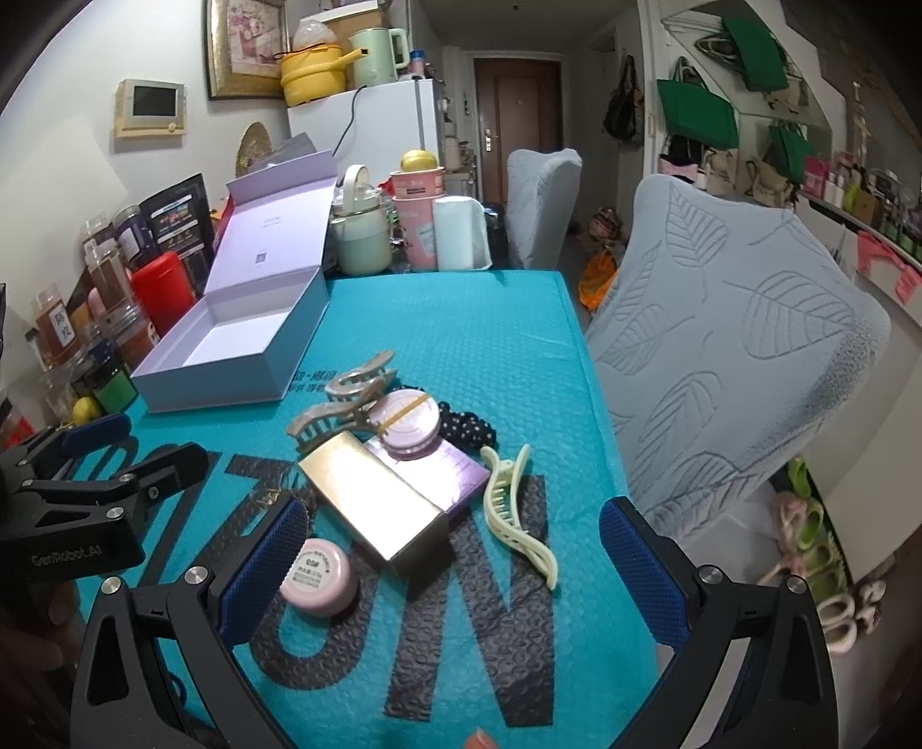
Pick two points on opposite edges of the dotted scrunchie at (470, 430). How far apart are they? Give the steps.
True size ≈ 4.7 cm
Edge pixels: (440, 417), (495, 445)
Size in pixels = √((495 - 440)² + (445 - 417)²) = 62 px
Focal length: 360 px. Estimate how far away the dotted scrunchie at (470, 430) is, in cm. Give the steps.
Depth = focal length × true size / size in pixels = 360 × 4.7 / 62 = 27.3 cm
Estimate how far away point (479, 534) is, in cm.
21.7
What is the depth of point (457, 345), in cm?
38.1
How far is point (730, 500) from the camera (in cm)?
19.7
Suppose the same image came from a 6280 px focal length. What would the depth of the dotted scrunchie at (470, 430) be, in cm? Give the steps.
Depth = focal length × true size / size in pixels = 6280 × 4.7 / 62 = 476.1 cm
